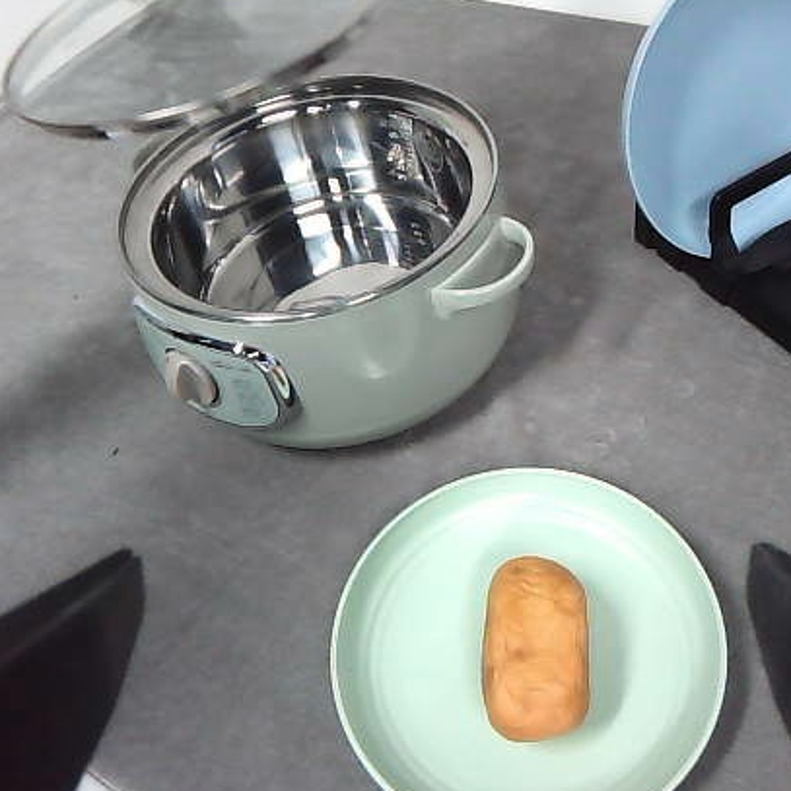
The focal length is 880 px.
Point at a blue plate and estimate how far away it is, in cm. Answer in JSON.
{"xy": [751, 65], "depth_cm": 59.6}
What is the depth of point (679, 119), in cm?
58.7
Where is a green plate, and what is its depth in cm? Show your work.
Position in the image: (405, 644)
Edge pixels: (331, 651), (723, 651)
Size in the image = 723 − 331 = 392 px
Actual size ≈ 19.8 cm
Distance from the camera = focal length × actual size ÷ size in the image = 880 × 19.8 ÷ 392 = 44.4 cm
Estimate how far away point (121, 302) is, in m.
0.70
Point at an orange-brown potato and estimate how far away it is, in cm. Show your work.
Position in the image: (535, 648)
Edge pixels: (535, 556), (535, 739)
Size in the image = 739 − 556 = 183 px
Actual size ≈ 8.8 cm
Distance from the camera = focal length × actual size ÷ size in the image = 880 × 8.8 ÷ 183 = 42.3 cm
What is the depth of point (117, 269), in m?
0.73
